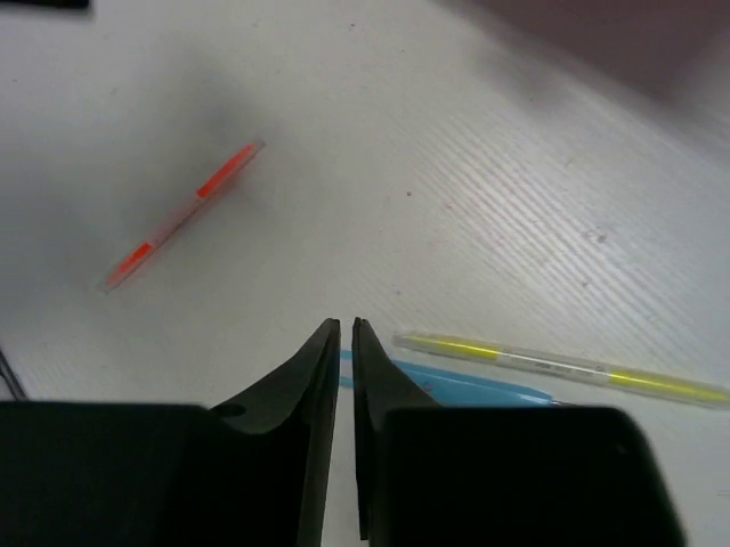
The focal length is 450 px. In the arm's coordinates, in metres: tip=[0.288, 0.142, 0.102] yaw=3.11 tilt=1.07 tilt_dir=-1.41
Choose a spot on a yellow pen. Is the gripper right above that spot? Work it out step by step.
Yellow pen: pixel (559, 367)
Going straight down, the gripper lands at: (408, 337)
Gap right in the picture ≈ 0.072 m
Gap up in the picture ≈ -0.014 m
Picture right, in the arm's axes = (cos(yaw), sin(yaw)) = (cos(3.11), sin(3.11)) = (-1.000, 0.032)
Picture up, in the arm's axes = (-sin(yaw), cos(yaw)) = (-0.032, -1.000)
Move = gap right × picture right + gap up × picture up = 0.072 × (-1.000, 0.032) + (-0.014) × (-0.032, -1.000) = (-0.072, 0.016) m
New position = tip + move = (0.288, 0.142) + (-0.072, 0.016) = (0.216, 0.158) m
Length of the move = √((-0.072)² + 0.016²) = 0.074 m
Lined up (within 0.02 m)? 0.074 ≥ 0.02, so no
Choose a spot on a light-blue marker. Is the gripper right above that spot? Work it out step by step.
Light-blue marker: pixel (468, 384)
Going straight down, the gripper lands at: (408, 337)
Gap right in the picture ≈ 0.031 m
Gap up in the picture ≈ -0.022 m
Picture right, in the arm's axes = (cos(yaw), sin(yaw)) = (cos(3.11), sin(3.11)) = (-1.000, 0.032)
Picture up, in the arm's axes = (-sin(yaw), cos(yaw)) = (-0.032, -1.000)
Move = gap right × picture right + gap up × picture up = 0.031 × (-1.000, 0.032) + (-0.022) × (-0.032, -1.000) = (-0.030, 0.023) m
New position = tip + move = (0.288, 0.142) + (-0.030, 0.023) = (0.258, 0.165) m
Length of the move = √((-0.030)² + 0.023²) = 0.038 m
Lined up (within 0.02 m)? 0.038 ≥ 0.02, so no
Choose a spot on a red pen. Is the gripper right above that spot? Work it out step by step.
Red pen: pixel (184, 218)
Going straight down, the gripper lands at: (408, 337)
Gap right in the picture ≈ -0.150 m
Gap up in the picture ≈ 0.077 m
Picture right, in the arm's axes = (cos(yaw), sin(yaw)) = (cos(3.11), sin(3.11)) = (-1.000, 0.032)
Picture up, in the arm's axes = (-sin(yaw), cos(yaw)) = (-0.032, -1.000)
Move = gap right × picture right + gap up × picture up = -0.150 × (-1.000, 0.032) + 0.077 × (-0.032, -1.000) = (0.148, -0.082) m
New position = tip + move = (0.288, 0.142) + (0.148, -0.082) = (0.436, 0.060) m
Length of the move = √(0.148² + (-0.082)²) = 0.169 m
Lined up (within 0.02 m)? 0.169 ≥ 0.02, so no
